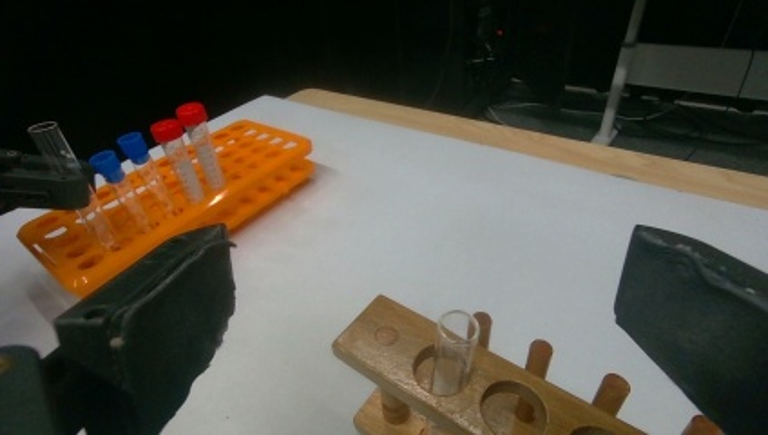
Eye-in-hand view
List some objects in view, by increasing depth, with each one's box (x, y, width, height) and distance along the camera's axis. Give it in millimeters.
wooden test tube rack: [333, 295, 310, 140], 167 mm
orange test tube rack: [16, 120, 297, 177], 389 mm

